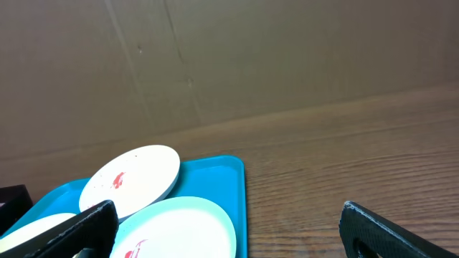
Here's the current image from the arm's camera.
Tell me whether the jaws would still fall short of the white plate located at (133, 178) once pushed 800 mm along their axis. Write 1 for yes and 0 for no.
0
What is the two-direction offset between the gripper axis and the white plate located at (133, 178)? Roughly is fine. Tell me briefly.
Move the gripper 0.19 m left and 0.21 m down.
